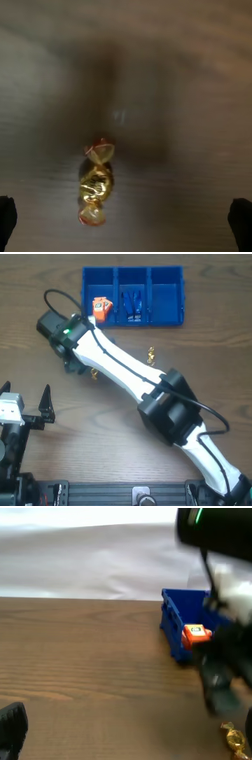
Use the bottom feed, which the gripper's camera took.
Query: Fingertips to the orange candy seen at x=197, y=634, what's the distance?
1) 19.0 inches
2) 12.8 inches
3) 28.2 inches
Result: 2) 12.8 inches
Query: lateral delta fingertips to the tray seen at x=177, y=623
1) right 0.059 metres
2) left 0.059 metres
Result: 1) right 0.059 metres
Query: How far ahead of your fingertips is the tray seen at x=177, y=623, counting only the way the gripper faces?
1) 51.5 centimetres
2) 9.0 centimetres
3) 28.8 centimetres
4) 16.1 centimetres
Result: 3) 28.8 centimetres
